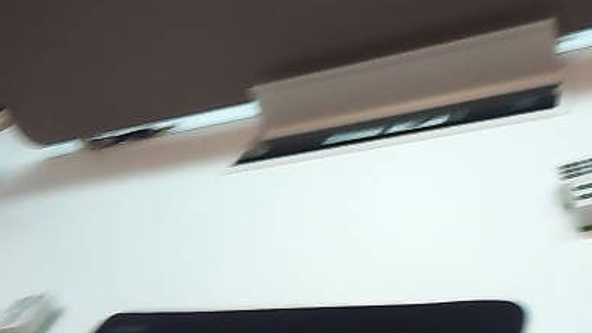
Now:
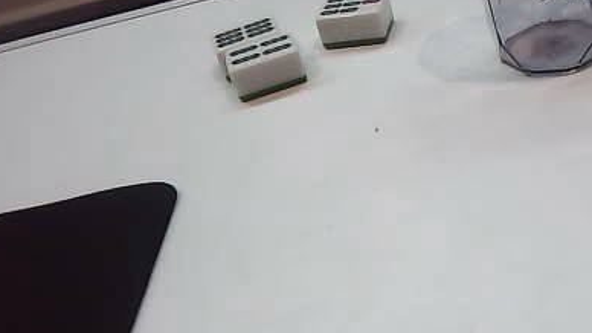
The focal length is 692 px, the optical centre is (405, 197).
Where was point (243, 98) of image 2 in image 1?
[581, 228]
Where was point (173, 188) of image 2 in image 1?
[519, 309]
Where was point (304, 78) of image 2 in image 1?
out of view
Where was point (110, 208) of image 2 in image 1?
[473, 317]
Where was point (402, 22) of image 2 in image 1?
out of view
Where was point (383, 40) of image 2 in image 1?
out of view
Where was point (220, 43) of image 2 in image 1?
[565, 175]
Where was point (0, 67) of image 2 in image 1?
[373, 163]
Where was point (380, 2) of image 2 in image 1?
out of view
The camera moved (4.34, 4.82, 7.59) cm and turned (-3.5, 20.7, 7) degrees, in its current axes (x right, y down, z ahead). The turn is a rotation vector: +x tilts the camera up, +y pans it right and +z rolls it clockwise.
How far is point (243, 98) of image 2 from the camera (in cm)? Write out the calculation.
Same point in image 1: (581, 228)
Lens distortion: small
Without the rotation = (581, 228) rotated by (3.5, -20.7, -7) degrees = (327, 179)
Parallax in x = 327 - 243 = 84 px
Pixels from centre = 327 - 405 = -78 px
Depth = (focal length * move right - pixels from centre * move ahead) / parallax = (692 * 4.34 - (-78) * 7.59) / 84 = (3003.28 - (-592.02)) / 84 = 3595.3 / 84 = 42.8 cm
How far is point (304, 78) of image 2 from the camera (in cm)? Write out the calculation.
Same point in image 1: out of view, so can't triangulate
Estimated depth: about 43.3 cm
